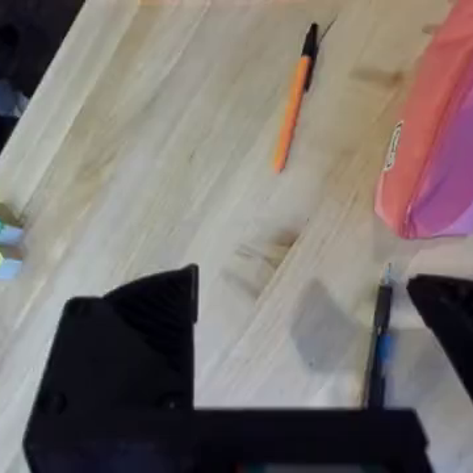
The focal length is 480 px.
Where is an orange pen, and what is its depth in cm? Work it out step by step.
Position in the image: (301, 83)
Edge pixels: (276, 171), (317, 26)
Size in the image = sqrt((317 - 276)**2 + (171 - 26)**2) = 151 px
True size ~ 14.2 cm
Distance from the camera = focal length * true size / size in the image = 480 * 14.2 / 151 = 45.1 cm
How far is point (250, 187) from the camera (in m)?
0.466
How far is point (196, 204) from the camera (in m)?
0.491
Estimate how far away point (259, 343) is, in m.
0.443
